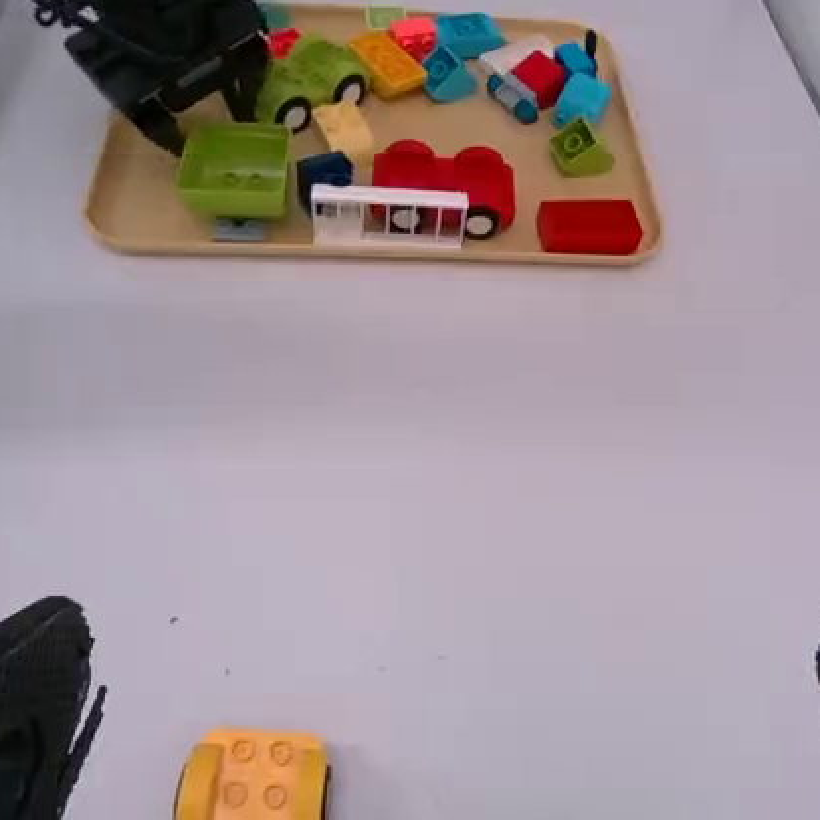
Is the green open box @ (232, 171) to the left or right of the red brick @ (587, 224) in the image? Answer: Left.
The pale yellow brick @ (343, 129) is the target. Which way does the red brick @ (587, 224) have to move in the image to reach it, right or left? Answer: Left.
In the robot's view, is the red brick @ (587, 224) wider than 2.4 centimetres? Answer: Yes.
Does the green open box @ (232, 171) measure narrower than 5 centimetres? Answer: No.
